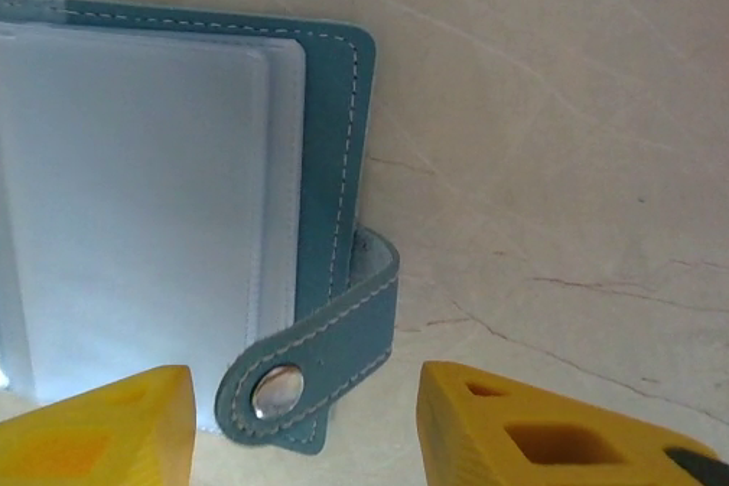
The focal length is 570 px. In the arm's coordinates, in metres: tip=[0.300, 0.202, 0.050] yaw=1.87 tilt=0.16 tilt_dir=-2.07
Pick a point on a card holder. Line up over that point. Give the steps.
Card holder: at (338, 325)
Going straight down, the gripper lands at: (306, 383)
Error right in the image ≈ 0.005 m
Error up in the image ≈ 0.007 m
Image right, in the arm's axes = (cos(yaw), sin(yaw)) = (cos(1.87), sin(1.87)) = (-0.295, 0.956)
Image up, in the arm's axes = (-sin(yaw), cos(yaw)) = (-0.956, -0.295)
Move = error right × image right + error up × image up = 0.005 × (-0.295, 0.956) + 0.007 × (-0.956, -0.295) = (-0.008, 0.003) m
Goal = tip + move = (0.300, 0.202) + (-0.008, 0.003) = (0.292, 0.205) m
Distance to move = √((-0.008)² + 0.003²) = 0.009 m
Already lined up (within 0.02 m)? 0.009 < 0.02, so yes
